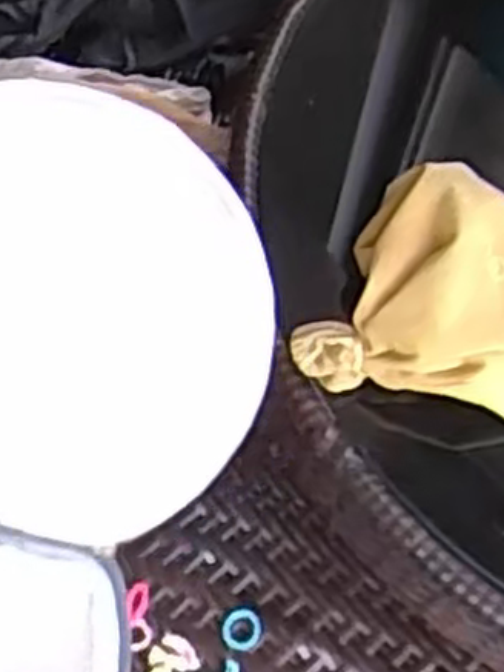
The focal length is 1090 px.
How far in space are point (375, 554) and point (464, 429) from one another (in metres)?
0.082

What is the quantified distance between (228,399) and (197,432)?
19 millimetres

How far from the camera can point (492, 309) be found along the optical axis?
0.545m

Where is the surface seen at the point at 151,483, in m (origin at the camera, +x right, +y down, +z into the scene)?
(-0.036, 0.052, 0.393)

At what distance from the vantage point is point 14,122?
39.2 centimetres

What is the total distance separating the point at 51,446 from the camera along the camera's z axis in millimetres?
382

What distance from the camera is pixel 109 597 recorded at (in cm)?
40.2

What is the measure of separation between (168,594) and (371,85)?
100.6 centimetres

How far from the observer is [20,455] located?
37.5cm

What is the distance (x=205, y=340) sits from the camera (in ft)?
1.375

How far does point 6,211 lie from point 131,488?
10.9 cm

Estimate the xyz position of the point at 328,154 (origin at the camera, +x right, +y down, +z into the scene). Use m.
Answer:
(0.110, -0.264, 1.565)

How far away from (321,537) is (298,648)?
0.224 feet

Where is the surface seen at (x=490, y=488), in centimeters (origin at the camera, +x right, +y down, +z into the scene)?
(33.4, 21.0, 155.8)

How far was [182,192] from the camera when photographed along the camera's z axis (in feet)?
1.392

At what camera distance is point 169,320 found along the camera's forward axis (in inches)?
16.34

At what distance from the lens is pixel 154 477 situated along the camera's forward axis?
0.395 m
